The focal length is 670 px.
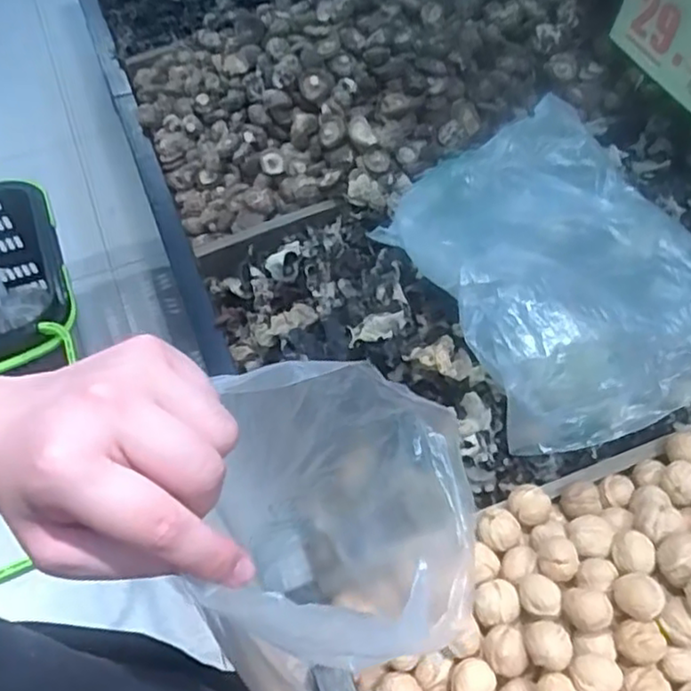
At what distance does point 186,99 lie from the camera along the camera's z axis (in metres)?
0.895

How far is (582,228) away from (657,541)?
0.279 metres

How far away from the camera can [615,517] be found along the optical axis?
57.1 centimetres

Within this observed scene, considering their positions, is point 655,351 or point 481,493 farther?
point 481,493

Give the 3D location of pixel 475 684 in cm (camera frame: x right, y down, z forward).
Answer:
(10.1, 26.3, 51.8)

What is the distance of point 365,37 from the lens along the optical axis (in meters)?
0.847

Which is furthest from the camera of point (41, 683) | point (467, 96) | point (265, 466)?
point (467, 96)

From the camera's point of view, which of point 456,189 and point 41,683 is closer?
point 41,683

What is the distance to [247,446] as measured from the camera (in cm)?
40.8

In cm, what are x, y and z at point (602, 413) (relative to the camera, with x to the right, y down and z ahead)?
(20.6, 5.4, 52.7)

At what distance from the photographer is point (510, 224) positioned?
60.9 centimetres

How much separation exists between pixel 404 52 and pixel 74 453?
73.6 cm

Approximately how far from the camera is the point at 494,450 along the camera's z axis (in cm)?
61.5

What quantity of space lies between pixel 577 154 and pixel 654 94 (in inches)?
13.59

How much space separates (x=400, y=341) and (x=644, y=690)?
1.122 ft

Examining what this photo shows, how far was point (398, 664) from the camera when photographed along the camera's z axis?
1.772 ft

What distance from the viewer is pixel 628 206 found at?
0.654m

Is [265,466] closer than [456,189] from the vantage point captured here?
Yes

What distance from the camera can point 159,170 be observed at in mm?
886

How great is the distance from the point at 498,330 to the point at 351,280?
0.227 m

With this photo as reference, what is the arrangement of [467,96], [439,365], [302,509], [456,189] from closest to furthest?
[302,509], [439,365], [456,189], [467,96]

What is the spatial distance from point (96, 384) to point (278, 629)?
5.21 inches

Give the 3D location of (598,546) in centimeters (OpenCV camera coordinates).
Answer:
(20.9, 16.6, 54.6)
